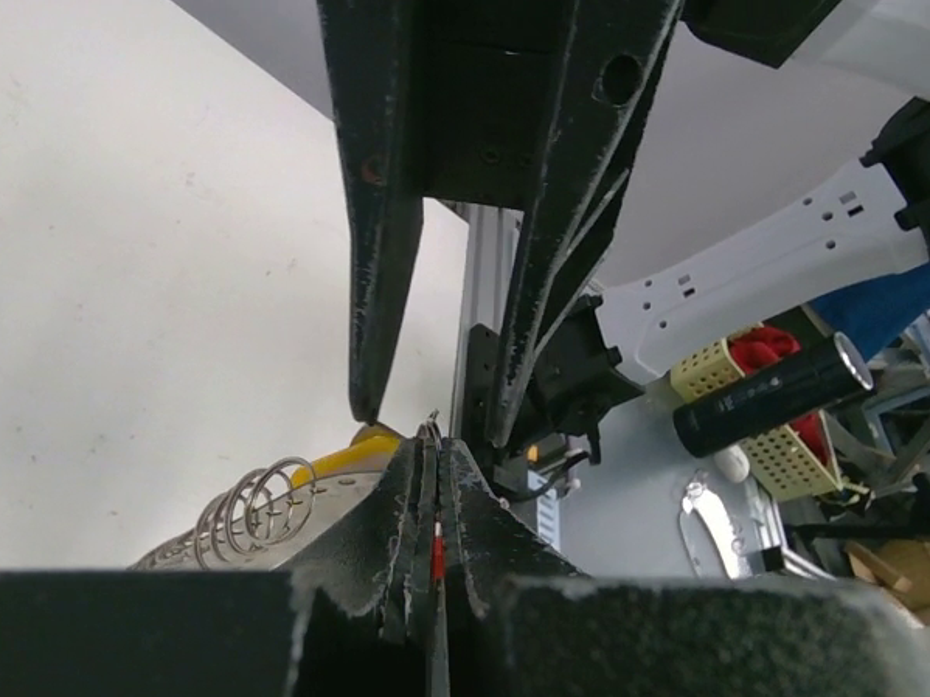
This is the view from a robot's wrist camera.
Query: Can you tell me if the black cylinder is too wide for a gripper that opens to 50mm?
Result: yes
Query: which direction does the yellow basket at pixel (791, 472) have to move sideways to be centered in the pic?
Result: left
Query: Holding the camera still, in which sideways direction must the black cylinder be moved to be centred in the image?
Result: left
